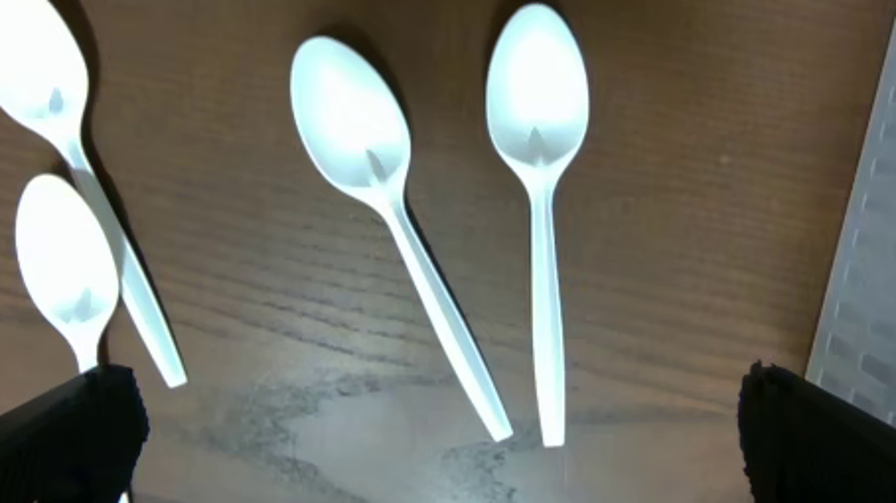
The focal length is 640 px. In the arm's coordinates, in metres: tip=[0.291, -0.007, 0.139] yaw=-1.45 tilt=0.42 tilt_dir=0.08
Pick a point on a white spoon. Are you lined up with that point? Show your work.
White spoon: at (66, 261)
Where the gripper would land: (423, 249)
Gap right in the picture ≈ -0.133 m
Gap up in the picture ≈ -0.006 m
Picture right, in the arm's axes = (cos(yaw), sin(yaw)) = (cos(-1.45), sin(-1.45)) = (0.121, -0.993)
Picture up, in the arm's axes = (-sin(yaw), cos(yaw)) = (0.993, 0.121)
Move = gap right × picture right + gap up × picture up = -0.133 × (0.121, -0.993) + (-0.006) × (0.993, 0.121) = (-0.022, 0.131) m
New position = tip + move = (0.291, -0.007) + (-0.022, 0.131) = (0.269, 0.124) m
Distance to move = √((-0.022)² + 0.131²) = 0.133 m
Lined up (within 0.02 m)? 0.133 ≥ 0.02, so no
